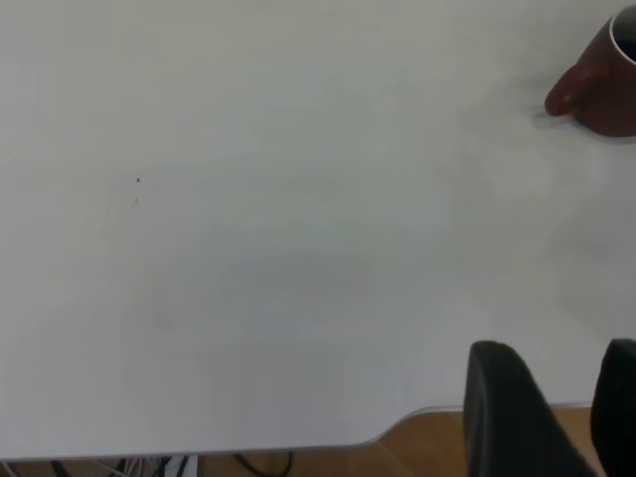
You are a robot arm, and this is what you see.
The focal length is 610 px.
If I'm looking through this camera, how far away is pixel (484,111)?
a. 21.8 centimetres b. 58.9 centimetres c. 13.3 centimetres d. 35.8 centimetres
b
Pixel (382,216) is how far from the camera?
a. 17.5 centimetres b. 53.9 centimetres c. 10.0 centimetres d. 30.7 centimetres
b
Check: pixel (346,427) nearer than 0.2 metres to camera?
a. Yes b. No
b
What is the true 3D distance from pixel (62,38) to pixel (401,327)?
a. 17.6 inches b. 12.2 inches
a
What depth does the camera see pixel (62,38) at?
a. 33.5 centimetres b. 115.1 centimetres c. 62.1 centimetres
c
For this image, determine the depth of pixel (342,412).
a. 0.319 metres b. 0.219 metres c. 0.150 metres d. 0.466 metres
d
